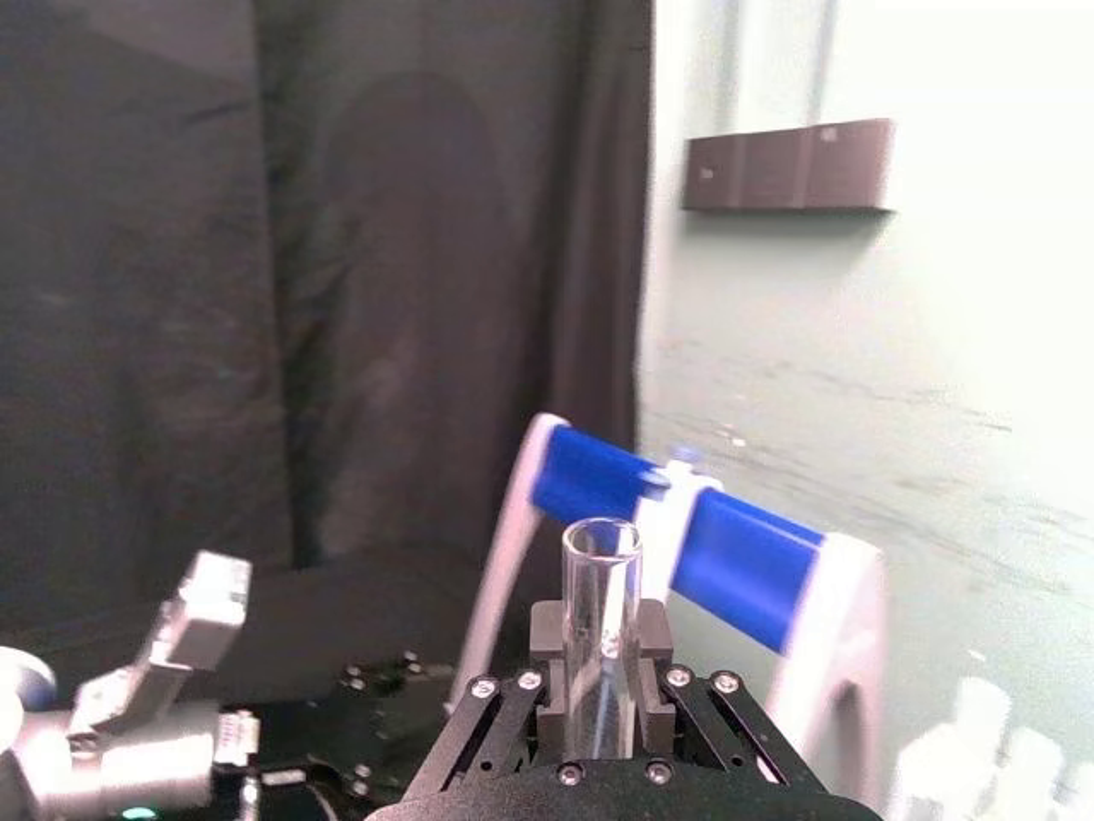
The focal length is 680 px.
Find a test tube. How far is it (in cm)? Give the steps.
Position in the image: (590, 640)
Edge pixels: (564, 638), (636, 638)
Span in the image = 636 - 564 = 72 px
True span ≈ 1.5 cm
Distance = focal length * true span / span in the image = 680 * 1.5 / 72 = 14.2 cm
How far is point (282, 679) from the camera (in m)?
0.631
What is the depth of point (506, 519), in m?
0.571
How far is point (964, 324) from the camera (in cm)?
64.2
